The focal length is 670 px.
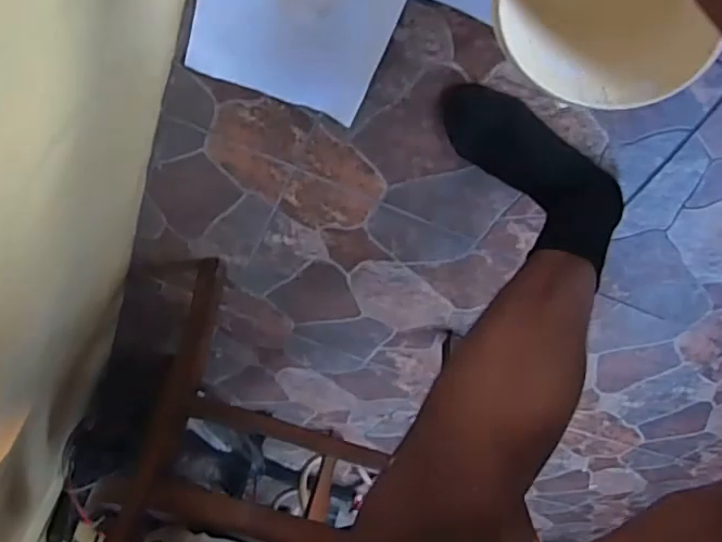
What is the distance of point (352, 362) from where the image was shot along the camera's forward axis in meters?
1.24

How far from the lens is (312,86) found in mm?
742

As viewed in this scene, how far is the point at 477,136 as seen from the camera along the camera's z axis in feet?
2.35

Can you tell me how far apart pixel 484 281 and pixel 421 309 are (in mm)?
136

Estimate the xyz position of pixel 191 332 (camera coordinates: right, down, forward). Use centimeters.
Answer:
(-24.8, 9.5, 96.8)

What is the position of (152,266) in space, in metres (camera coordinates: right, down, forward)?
(-0.360, -0.003, 1.124)

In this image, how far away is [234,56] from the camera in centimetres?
72.4

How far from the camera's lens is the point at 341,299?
3.544 ft

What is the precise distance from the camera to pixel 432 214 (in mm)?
895

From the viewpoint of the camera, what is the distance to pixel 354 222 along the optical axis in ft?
3.02

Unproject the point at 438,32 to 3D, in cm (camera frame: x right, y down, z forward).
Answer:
(8.4, -24.7, 66.5)

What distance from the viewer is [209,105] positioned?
801mm

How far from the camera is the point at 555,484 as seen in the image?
159.5 centimetres
